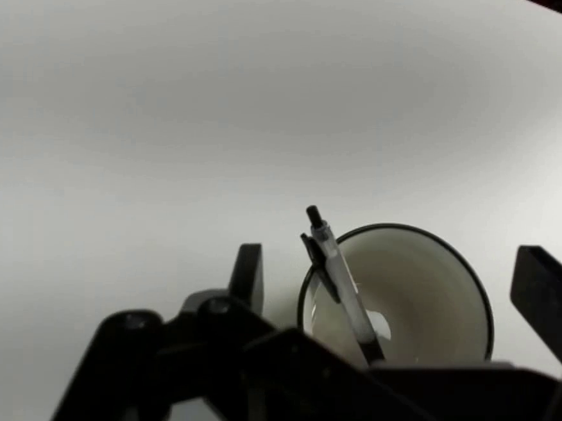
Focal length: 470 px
Say the depth of the spot at (557, 22).
Answer: 39.0cm
What's the depth to the spot at (526, 131)?
Answer: 35.3cm
What's the distance to the spot at (63, 183) from the camera position?
Answer: 32.9cm
